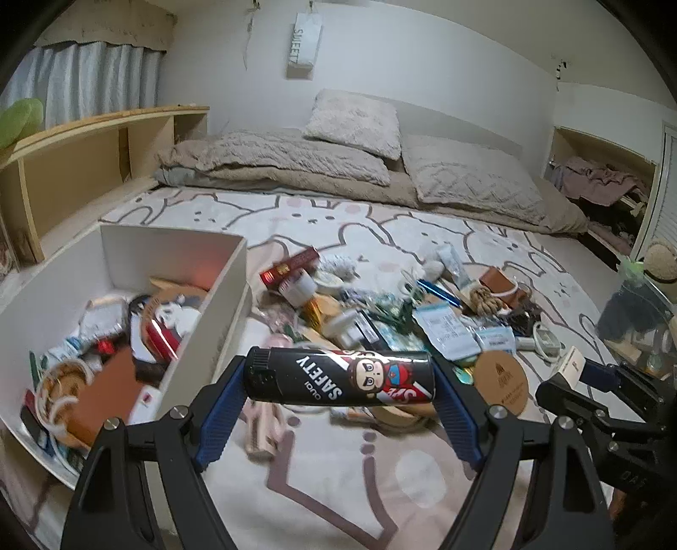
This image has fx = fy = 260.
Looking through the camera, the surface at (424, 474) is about 0.19m away.
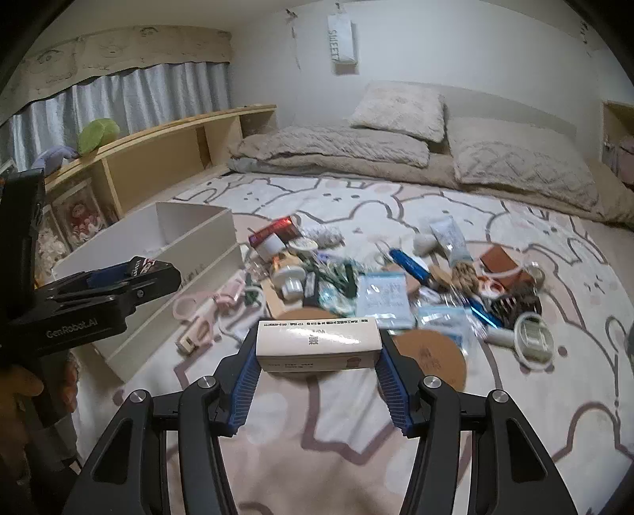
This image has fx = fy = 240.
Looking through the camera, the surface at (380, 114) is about 0.82m away.
